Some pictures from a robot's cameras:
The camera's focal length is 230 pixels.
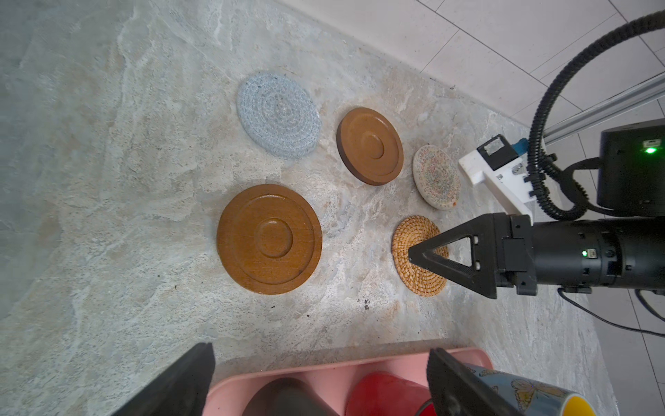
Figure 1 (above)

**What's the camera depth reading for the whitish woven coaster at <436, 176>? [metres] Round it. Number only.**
0.38

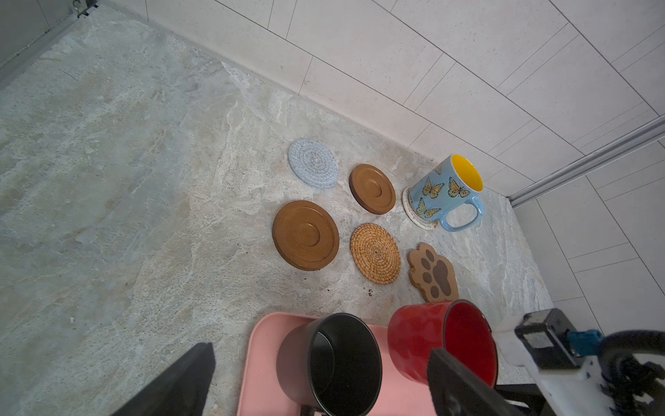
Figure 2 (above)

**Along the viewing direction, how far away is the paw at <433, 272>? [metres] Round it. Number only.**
0.46

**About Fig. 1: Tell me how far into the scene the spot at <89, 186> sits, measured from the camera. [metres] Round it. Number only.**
0.20

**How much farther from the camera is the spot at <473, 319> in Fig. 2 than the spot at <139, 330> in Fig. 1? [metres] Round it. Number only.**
0.08

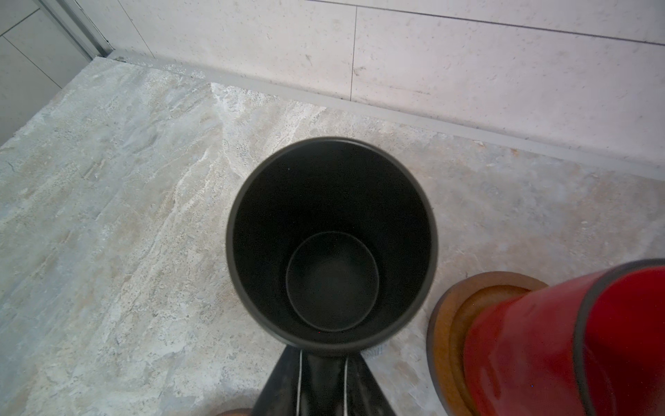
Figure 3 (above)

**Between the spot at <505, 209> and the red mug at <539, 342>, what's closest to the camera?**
red mug at <539, 342>

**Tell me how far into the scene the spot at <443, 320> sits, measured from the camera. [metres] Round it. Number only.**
0.16

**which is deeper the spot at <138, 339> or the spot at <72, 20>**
spot at <72, 20>

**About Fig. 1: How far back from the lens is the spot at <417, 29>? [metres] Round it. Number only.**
0.40

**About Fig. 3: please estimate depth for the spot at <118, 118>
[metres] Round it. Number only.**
0.28

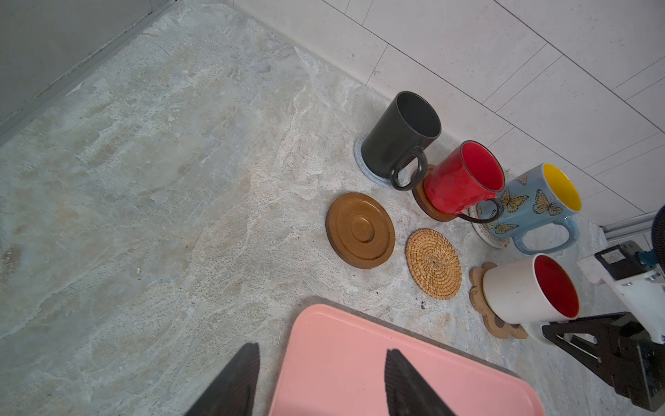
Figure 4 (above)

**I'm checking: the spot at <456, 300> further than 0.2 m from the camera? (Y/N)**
Y

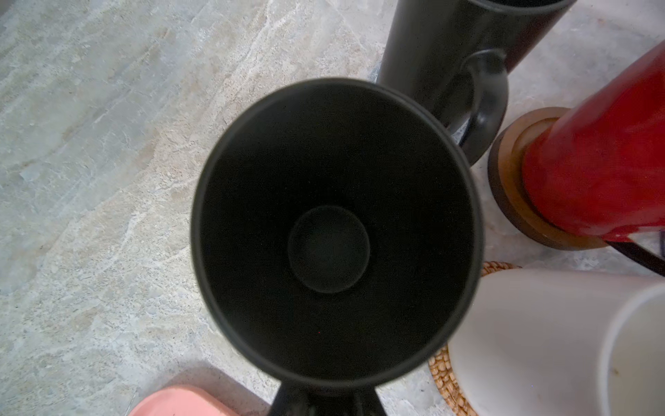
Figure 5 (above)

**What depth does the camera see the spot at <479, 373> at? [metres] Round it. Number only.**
0.13

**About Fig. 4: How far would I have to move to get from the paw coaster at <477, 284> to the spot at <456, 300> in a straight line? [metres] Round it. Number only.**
0.05

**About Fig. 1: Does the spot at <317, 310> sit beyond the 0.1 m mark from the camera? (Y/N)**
Y

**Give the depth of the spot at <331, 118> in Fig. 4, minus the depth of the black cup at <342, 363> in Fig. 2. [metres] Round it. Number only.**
0.14

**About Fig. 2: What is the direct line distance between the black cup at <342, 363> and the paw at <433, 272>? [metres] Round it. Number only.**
0.27

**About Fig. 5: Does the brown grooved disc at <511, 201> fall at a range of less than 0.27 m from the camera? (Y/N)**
Y

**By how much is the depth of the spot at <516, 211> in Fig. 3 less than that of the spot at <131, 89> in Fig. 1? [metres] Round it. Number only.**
0.03

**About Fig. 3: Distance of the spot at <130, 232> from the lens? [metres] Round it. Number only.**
0.21

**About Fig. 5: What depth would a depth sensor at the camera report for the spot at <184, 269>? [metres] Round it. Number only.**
0.18

